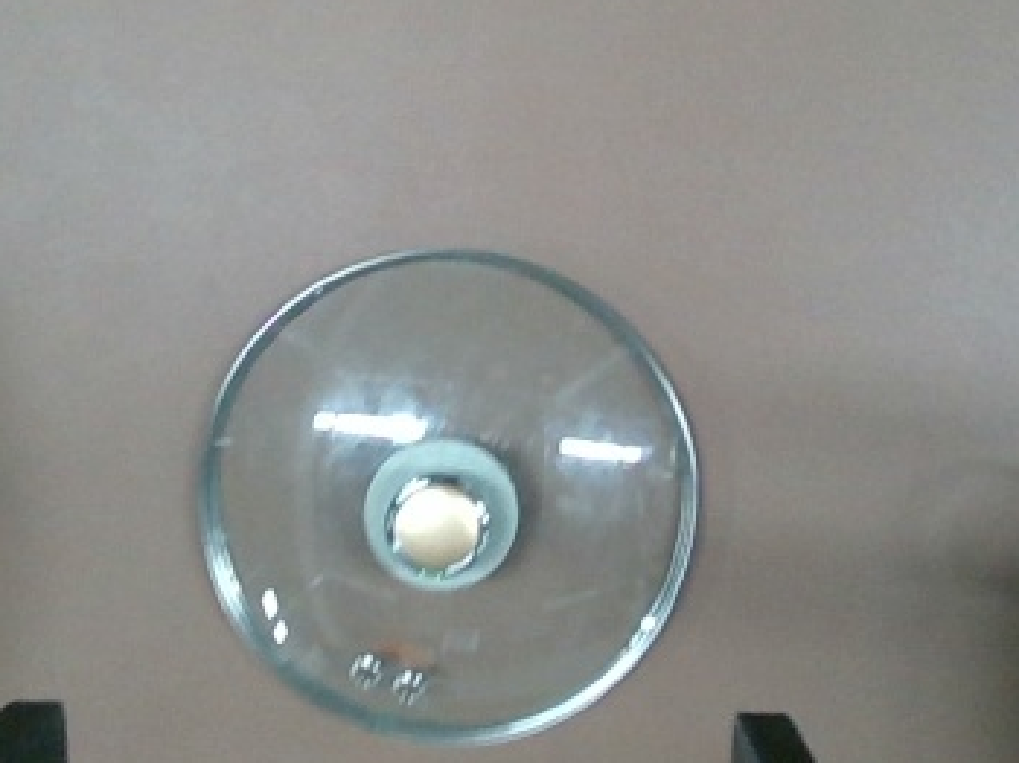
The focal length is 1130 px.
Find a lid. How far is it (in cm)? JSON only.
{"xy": [452, 452], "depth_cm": 51.4}
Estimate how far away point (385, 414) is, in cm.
54.8
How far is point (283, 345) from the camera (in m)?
0.548
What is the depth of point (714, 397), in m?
0.542
